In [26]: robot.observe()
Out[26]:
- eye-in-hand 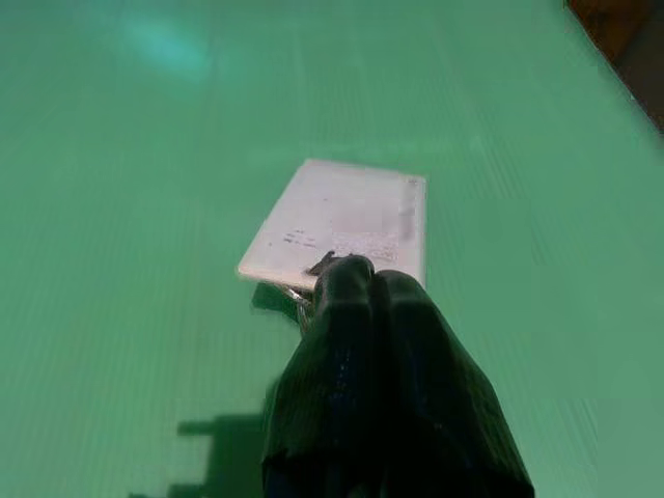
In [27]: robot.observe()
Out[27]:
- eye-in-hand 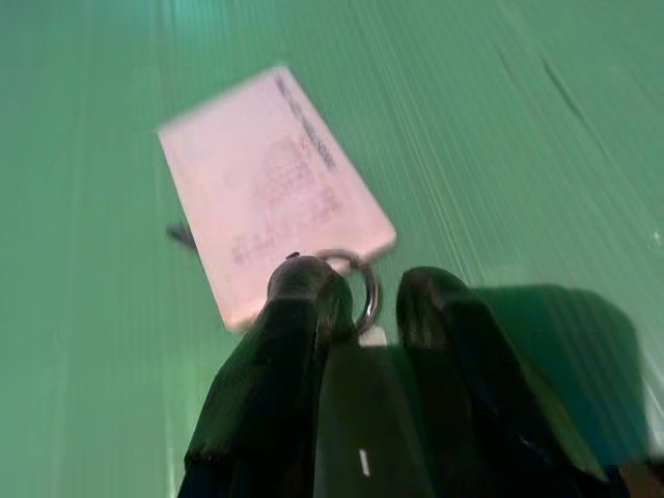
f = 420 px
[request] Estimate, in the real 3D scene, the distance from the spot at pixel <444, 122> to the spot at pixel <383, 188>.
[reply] I'd say 30 mm.
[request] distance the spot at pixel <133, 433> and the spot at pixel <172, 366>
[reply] Somewhere around 21 mm.
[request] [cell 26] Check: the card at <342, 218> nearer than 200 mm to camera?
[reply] yep
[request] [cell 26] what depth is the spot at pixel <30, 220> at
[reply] 174 mm, roughly.
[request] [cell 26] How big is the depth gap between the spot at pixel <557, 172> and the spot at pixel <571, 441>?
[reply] The spot at pixel <557, 172> is farther by 55 mm.
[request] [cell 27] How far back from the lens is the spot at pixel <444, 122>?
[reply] 135 mm from the camera.
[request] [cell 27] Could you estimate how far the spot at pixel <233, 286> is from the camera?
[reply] 118 mm, roughly.
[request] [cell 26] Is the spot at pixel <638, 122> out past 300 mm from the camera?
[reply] nope
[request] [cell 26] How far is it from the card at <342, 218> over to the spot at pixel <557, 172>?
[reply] Looks like 111 mm.
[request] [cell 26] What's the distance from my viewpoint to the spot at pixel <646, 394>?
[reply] About 141 mm from the camera.
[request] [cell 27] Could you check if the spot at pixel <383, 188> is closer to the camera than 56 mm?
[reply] nope
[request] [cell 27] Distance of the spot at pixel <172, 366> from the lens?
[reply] Approximately 128 mm.
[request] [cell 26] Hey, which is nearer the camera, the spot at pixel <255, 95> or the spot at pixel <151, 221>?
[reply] The closer one is the spot at pixel <151, 221>.
